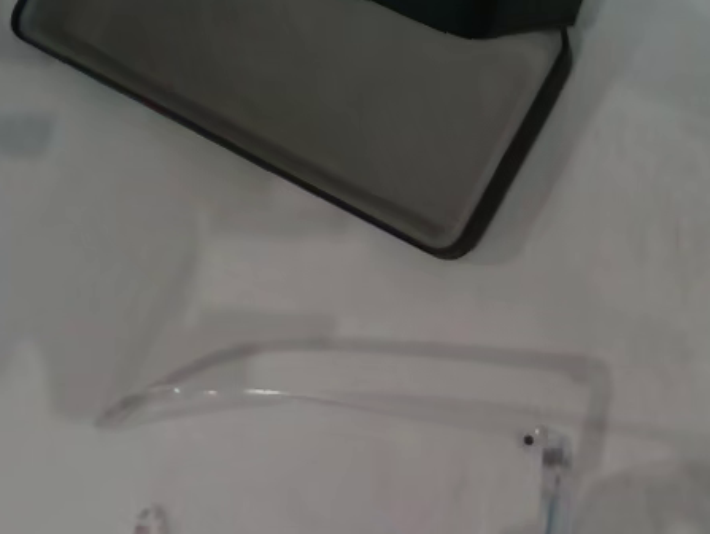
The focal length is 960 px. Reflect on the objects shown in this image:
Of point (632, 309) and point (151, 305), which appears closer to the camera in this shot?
point (632, 309)

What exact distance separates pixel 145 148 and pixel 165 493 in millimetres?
104

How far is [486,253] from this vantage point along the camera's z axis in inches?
10.08

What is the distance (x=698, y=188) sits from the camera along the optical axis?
0.784 feet

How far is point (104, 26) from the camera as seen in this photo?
0.297m

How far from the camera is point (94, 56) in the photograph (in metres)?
0.298

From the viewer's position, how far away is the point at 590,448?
0.788ft

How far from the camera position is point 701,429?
0.760 feet

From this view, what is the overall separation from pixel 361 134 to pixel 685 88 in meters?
0.085

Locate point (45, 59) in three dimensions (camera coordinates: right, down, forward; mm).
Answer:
(-100, -67, 316)

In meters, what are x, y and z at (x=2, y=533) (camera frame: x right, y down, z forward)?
(-0.109, 0.082, 0.302)

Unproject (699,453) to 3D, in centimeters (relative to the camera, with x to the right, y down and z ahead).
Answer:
(8.3, 4.5, 23.1)

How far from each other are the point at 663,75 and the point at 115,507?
19.7 centimetres

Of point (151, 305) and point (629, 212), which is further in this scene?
point (151, 305)

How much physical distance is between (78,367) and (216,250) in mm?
58

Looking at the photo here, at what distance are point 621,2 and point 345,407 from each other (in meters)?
0.131

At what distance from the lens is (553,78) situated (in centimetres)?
25.1

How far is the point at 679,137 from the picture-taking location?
9.53 inches

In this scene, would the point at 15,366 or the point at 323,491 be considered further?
the point at 15,366

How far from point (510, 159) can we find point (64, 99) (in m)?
0.149

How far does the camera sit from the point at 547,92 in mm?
251
